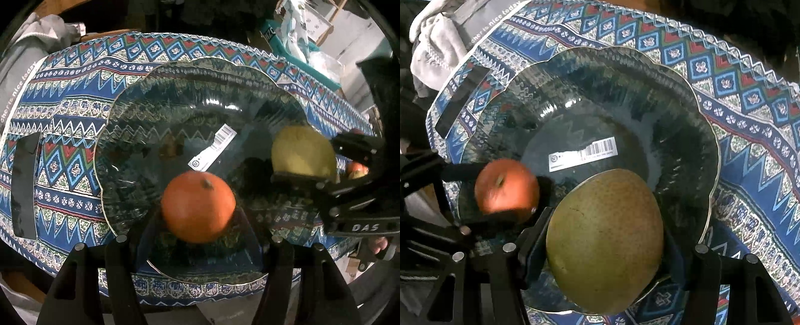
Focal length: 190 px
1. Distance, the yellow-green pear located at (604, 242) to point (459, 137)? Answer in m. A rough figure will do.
0.31
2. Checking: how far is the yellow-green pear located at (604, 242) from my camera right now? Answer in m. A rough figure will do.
0.07
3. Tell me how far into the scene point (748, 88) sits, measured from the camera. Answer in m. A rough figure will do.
0.14
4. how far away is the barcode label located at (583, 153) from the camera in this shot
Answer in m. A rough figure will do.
0.19
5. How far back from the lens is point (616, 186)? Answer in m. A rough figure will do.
0.08
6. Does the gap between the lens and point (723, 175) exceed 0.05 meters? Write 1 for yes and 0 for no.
1
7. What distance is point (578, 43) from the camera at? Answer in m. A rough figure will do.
0.23
